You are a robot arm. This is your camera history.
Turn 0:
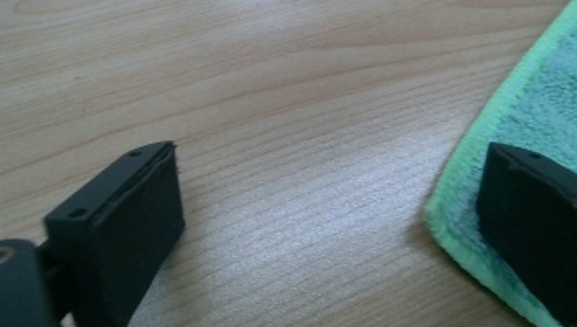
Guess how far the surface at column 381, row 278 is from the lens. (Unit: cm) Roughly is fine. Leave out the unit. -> 9
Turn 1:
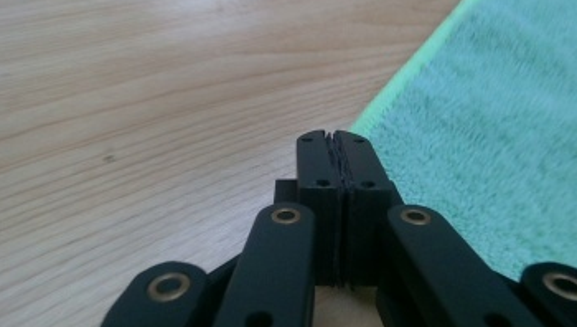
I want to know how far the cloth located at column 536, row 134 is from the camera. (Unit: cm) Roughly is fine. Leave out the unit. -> 15
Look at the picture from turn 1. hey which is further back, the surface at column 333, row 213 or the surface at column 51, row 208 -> surface at column 51, row 208
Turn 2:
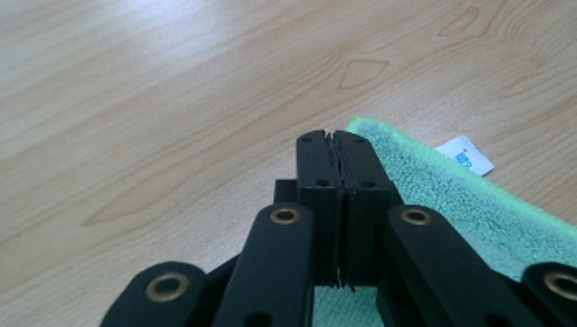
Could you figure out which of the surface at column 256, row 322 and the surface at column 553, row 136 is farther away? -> surface at column 553, row 136
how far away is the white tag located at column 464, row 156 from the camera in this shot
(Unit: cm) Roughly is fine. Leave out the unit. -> 16
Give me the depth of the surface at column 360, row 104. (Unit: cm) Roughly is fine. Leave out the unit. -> 17
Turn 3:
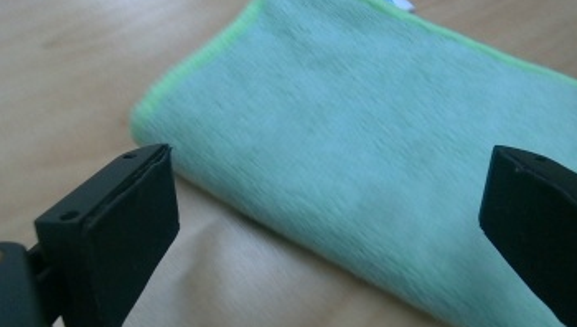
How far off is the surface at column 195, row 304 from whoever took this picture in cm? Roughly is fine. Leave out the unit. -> 11
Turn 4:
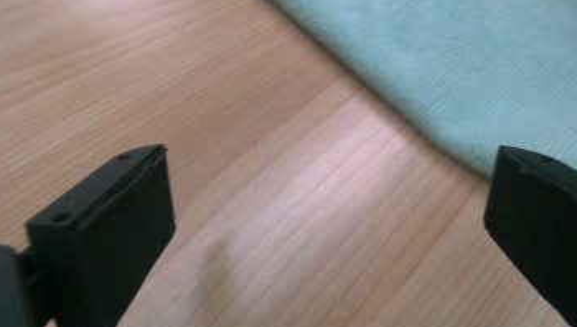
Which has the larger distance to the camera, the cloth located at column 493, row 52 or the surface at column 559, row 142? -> cloth located at column 493, row 52
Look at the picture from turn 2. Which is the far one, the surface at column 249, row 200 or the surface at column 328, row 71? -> surface at column 328, row 71
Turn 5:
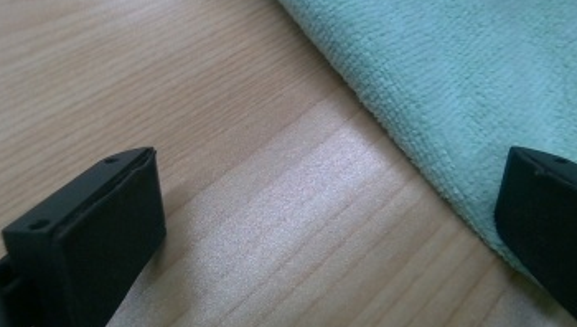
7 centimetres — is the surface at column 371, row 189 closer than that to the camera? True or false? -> false
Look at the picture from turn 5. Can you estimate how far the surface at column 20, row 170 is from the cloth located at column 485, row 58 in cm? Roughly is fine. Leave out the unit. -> 14
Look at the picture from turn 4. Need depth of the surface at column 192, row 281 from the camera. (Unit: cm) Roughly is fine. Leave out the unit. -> 12
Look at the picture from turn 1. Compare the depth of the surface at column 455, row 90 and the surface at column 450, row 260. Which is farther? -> surface at column 455, row 90
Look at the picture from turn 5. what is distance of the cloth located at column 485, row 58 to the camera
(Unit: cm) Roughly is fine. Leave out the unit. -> 11
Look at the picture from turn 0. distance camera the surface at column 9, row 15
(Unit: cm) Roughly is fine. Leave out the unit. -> 14
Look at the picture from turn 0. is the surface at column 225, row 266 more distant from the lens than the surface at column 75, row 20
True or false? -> false
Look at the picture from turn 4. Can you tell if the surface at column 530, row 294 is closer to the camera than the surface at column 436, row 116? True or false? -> true
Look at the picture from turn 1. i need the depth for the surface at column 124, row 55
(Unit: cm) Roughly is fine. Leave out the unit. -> 14
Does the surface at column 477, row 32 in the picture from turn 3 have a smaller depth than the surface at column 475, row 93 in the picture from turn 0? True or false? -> false
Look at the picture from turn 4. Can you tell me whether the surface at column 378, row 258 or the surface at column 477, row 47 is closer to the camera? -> surface at column 378, row 258
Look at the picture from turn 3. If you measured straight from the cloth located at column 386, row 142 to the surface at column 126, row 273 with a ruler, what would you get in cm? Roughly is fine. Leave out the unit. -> 10
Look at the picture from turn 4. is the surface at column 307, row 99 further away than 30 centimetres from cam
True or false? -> false
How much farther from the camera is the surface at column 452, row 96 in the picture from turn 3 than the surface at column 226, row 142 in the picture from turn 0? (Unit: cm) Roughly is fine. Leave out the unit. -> 4
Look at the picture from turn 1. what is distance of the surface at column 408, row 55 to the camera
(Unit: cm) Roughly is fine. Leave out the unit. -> 16
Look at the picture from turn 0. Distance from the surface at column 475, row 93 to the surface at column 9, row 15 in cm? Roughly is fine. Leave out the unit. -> 17
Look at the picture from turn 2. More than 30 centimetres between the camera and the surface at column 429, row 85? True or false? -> false
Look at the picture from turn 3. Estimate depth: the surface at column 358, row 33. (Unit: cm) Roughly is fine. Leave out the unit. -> 16
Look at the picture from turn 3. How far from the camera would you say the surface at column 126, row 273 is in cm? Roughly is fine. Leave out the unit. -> 8
